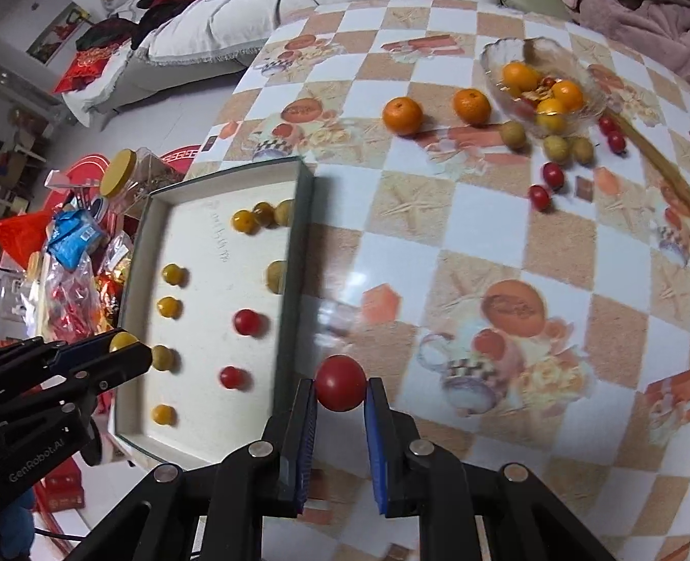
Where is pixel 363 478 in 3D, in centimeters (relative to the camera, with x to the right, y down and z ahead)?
(1.5, 15.3, 20.9)

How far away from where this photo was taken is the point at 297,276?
0.256 meters

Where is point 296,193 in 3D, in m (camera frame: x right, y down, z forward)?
(-0.040, -0.073, 0.252)

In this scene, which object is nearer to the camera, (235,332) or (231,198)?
(235,332)

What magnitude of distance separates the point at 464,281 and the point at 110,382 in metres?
0.242

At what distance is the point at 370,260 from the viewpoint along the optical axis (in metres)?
0.255

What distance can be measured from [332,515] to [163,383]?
219 mm

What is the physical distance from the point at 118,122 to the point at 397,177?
264.3cm

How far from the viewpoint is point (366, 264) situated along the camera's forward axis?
0.839ft

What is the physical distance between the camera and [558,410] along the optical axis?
180 mm

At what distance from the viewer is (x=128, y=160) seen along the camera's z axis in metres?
0.465

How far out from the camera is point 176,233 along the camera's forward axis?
33.0 centimetres

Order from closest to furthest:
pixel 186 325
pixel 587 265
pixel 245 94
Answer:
pixel 587 265 → pixel 186 325 → pixel 245 94

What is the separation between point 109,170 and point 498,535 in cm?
73.7

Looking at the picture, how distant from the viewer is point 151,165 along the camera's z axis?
522 mm

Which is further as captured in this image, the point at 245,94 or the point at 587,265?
the point at 245,94

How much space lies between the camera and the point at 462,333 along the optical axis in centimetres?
21.9

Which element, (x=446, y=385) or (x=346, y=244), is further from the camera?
(x=346, y=244)

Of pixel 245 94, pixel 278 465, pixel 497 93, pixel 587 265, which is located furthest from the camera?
pixel 245 94

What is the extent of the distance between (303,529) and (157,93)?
2443 millimetres

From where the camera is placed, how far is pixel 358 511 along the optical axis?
0.660ft

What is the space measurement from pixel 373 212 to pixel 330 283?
7.1 cm

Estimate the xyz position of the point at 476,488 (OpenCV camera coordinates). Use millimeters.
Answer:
(33, 50, 60)
